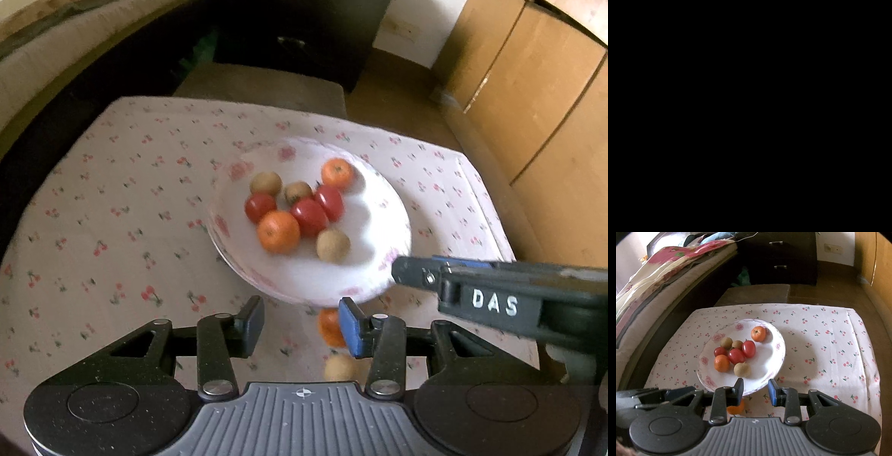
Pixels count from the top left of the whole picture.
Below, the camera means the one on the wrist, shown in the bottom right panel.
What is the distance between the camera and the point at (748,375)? Roughly 23.4 cm
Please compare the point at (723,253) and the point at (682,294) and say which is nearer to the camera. The point at (682,294)
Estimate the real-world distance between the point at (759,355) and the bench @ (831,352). Roughly 15.2 cm
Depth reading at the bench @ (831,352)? Roughly 23.2 cm
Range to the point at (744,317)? Roughly 36.1 cm
